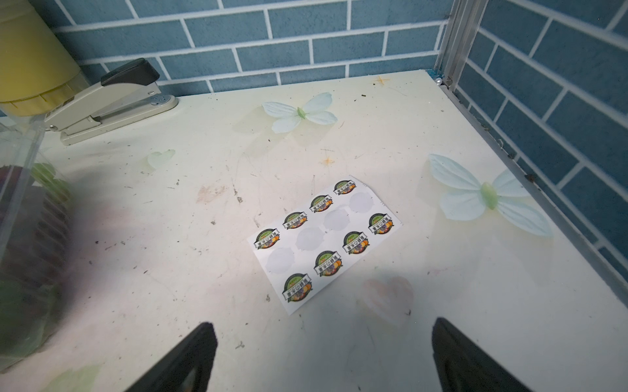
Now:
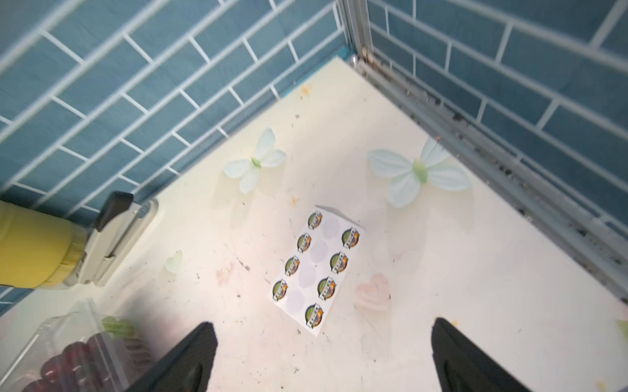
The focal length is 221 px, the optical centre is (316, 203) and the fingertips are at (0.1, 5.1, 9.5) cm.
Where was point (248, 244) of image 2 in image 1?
[253, 177]
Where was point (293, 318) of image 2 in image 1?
[269, 278]
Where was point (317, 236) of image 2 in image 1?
[340, 204]
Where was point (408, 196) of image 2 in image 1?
[467, 214]
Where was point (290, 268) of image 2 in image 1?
[292, 221]
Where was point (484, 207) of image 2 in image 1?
[565, 266]
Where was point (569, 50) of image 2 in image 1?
out of view
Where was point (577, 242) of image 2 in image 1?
out of view
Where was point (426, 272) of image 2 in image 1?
[467, 305]
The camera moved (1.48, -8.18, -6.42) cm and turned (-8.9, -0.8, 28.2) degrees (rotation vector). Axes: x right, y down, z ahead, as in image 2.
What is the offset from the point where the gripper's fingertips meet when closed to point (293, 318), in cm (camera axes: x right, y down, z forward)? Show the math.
Match in image 1: (269, 278)
Lens distortion: small, but non-square pixels can throw off triangulation
Depth by eye ≈ 25.0 cm
Right of the camera ≈ -2.6 cm
Down from the camera ≈ 12.1 cm
Offset = (right, down, depth) − fingertips = (-2.6, 12.1, 25.0) − (0.1, 5.1, 9.5) = (-2.7, 7.0, 15.5) cm
Would closing now pinch that exact spot? no
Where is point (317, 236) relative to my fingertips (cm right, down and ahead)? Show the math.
Match in image 1: (340, 204)
Lens distortion: small
With the camera's turn undone = (340, 204) rotated by (8.9, 0.8, -28.2) degrees = (333, 158)
Shift in y = 158 − 236 = -78 px
Pixels from centre = 158 − 203 = -45 px
Depth = (focal length × move down − pixels from centre × move ahead) ÷ shift = (221 × (-8.18) − (-45) × (-6.42)) ÷ (-78) = (-1807.78 − 288.9) ÷ (-78) = -2096.68 ÷ (-78) = 26.9 cm
Right of the camera ≈ 0.1 cm
Down from the camera ≈ 3.8 cm
Offset = (right, down, depth) − fingertips = (0.1, 3.8, 26.9) − (0.1, 5.1, 9.5) = (0.0, -1.3, 17.4) cm
Would closing now pinch that exact spot? no
